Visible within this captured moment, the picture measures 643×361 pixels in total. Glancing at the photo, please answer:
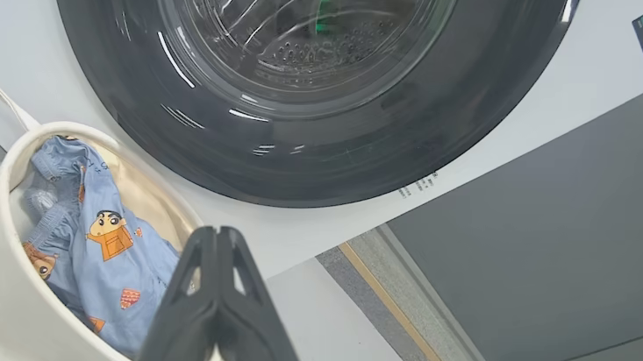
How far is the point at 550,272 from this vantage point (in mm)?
2051

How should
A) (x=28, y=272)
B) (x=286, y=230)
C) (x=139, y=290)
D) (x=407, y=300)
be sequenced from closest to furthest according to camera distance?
(x=28, y=272)
(x=139, y=290)
(x=286, y=230)
(x=407, y=300)

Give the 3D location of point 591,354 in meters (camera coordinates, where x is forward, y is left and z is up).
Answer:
(2.224, -1.290, -0.844)

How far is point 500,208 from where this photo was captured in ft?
6.302

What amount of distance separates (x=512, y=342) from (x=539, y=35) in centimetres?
215.6

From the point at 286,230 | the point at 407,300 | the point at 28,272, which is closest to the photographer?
the point at 28,272

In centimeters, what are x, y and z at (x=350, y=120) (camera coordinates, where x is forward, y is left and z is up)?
(53.1, -3.2, 7.0)

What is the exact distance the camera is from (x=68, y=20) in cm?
45.3

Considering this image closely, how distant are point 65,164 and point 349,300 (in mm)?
1271

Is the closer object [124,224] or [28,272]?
[28,272]

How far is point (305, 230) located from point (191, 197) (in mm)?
171

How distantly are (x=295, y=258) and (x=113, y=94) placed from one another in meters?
0.341

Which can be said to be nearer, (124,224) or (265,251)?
(124,224)

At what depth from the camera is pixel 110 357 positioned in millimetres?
352

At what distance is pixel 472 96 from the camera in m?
0.498

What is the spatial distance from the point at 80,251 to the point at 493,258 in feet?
6.310

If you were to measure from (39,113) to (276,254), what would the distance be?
39.6 centimetres

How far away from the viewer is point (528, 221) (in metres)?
1.943

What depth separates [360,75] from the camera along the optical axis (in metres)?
0.529

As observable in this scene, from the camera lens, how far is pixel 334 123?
0.536 m

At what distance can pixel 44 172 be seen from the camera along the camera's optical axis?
17.06 inches

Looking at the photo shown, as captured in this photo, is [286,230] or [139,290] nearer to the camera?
[139,290]

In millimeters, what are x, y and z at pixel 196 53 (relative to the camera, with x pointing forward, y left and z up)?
(520, 151, 156)
